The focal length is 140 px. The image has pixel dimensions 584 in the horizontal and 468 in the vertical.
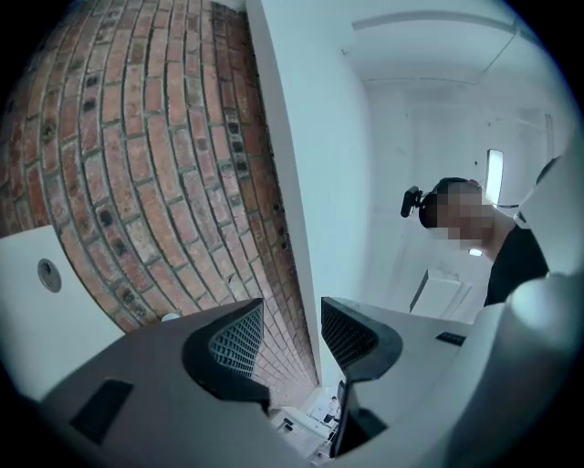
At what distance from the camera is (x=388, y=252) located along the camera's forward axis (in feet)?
5.939

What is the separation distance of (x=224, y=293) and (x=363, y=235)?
1.423 meters

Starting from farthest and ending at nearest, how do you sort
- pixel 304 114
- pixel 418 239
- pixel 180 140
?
pixel 418 239
pixel 304 114
pixel 180 140

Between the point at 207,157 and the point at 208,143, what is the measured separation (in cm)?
4.4

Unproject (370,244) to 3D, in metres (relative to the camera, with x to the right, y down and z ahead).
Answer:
(1.191, 0.172, 1.905)

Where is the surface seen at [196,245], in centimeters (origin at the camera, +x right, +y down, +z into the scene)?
(-26.6, 3.5, 34.7)

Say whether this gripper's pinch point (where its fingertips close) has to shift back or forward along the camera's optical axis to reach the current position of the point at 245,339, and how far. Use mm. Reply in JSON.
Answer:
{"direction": "back", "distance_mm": 39}

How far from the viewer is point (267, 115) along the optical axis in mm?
382

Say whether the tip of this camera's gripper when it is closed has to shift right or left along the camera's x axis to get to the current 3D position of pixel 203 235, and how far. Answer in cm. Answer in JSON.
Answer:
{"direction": "left", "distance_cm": 25.9}

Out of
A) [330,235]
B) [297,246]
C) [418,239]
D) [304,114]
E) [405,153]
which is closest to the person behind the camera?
[304,114]

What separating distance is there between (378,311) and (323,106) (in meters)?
0.712

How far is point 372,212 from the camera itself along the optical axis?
1.654 metres

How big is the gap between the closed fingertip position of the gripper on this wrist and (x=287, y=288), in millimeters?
657

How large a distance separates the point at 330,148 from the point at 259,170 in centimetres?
34.2

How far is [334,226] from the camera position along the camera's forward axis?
0.706 meters

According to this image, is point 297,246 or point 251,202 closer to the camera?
point 251,202

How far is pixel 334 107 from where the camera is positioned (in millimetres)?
532

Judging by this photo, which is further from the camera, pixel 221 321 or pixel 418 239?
pixel 418 239

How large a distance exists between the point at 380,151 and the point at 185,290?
204.1cm

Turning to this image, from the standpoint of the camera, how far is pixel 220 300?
42.1cm

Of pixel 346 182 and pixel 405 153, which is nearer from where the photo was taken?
pixel 346 182

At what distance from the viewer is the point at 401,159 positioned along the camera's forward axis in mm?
1230

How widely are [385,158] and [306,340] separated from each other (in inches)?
83.18

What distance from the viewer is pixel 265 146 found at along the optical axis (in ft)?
1.533

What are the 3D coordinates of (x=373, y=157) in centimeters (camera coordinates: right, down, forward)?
(96.6, -87.8, 135.2)

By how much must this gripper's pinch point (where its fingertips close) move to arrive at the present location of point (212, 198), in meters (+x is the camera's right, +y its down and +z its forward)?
(-0.234, -0.152, 0.252)

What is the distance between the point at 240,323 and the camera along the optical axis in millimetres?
67
